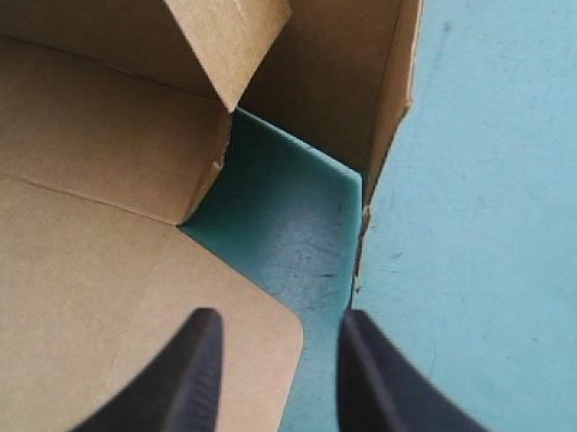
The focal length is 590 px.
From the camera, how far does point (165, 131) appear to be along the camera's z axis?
39.1 cm

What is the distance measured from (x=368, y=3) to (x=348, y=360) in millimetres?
194

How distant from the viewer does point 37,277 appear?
0.35 m

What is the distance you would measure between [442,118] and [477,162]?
39 millimetres

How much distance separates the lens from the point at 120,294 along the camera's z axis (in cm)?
35.4

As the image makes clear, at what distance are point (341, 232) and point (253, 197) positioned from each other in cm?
6.2

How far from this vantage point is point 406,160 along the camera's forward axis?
0.40m

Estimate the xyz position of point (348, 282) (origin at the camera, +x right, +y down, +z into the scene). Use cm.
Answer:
(3.6, 4.0, 36.3)

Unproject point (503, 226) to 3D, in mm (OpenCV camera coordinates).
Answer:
(134, 6, 378)

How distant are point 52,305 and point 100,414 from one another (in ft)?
0.96

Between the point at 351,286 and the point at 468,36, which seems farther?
the point at 468,36

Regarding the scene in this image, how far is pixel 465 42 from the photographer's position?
435 mm

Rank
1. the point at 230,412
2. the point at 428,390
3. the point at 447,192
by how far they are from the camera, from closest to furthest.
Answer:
1. the point at 428,390
2. the point at 230,412
3. the point at 447,192

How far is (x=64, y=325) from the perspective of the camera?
0.34 m

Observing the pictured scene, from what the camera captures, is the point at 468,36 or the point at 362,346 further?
the point at 468,36

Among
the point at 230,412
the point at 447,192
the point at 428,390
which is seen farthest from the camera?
the point at 447,192

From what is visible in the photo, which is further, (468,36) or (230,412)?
(468,36)

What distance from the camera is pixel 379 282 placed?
1.190ft

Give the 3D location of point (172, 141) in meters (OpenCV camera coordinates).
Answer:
(-0.077, -0.050, 0.388)

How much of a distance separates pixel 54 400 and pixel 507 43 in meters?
0.38

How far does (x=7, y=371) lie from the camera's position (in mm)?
336

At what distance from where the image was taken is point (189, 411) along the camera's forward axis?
0.09 m
